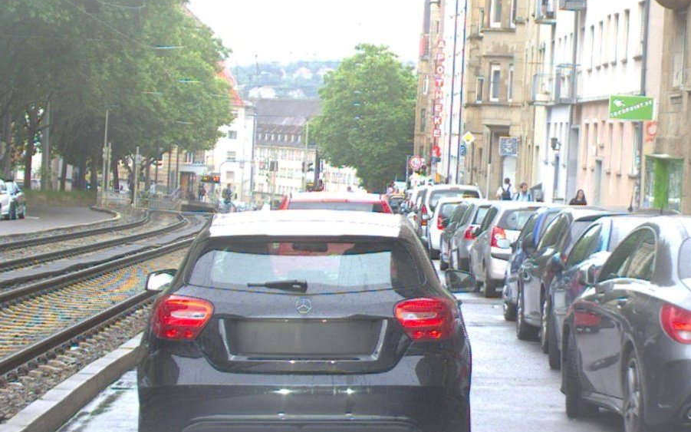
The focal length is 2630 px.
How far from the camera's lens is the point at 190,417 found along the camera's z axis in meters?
13.1

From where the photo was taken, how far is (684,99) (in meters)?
55.7

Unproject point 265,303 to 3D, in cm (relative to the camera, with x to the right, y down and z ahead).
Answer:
(-40, 44, 1323)

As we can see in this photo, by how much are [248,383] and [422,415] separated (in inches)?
35.0

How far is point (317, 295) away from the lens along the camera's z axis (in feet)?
43.3

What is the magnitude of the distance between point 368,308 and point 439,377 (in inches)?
19.6

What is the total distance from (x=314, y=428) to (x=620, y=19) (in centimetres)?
5915

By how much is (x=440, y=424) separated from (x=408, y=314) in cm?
58

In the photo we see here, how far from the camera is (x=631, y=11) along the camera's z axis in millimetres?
69341

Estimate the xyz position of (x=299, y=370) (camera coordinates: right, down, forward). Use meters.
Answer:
(-0.23, 0.77, 13.13)

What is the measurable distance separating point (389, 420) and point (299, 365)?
53cm

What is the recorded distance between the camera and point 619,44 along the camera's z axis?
235ft

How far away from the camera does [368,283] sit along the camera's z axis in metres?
13.2

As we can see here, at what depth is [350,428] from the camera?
13109 millimetres

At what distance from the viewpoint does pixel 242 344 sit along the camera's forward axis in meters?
13.2

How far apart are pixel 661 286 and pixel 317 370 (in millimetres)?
2953

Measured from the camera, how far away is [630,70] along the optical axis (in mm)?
68507

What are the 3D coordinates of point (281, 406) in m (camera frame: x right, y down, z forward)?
(-0.32, 0.94, 13.05)
